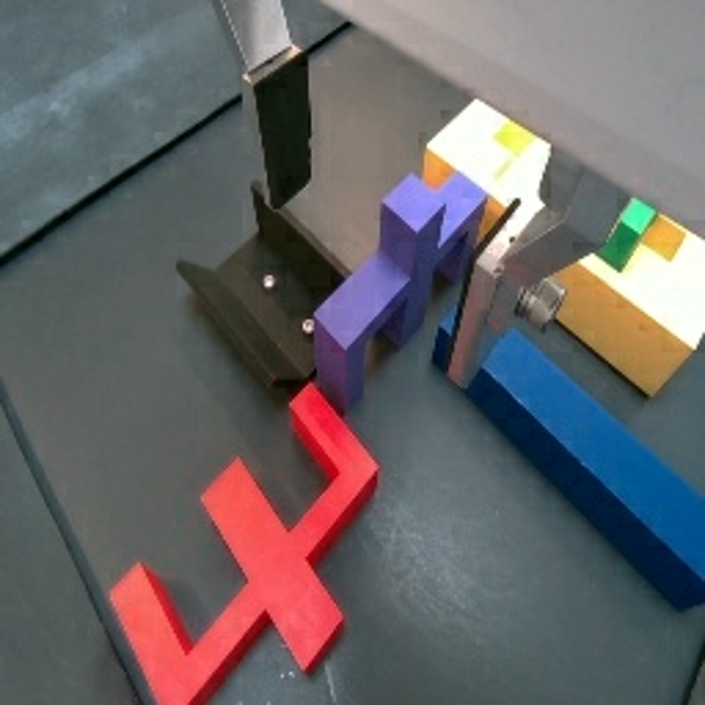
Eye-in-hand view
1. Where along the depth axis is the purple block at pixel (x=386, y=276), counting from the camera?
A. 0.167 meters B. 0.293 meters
B.
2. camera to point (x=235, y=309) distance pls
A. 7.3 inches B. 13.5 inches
B.
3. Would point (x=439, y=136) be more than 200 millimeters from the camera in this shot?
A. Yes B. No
A.
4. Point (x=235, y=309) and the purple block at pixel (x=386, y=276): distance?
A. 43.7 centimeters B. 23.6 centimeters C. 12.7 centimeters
C.
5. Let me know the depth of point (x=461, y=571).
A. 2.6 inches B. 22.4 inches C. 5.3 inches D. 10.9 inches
D.
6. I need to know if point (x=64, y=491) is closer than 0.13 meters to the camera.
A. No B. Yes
A.
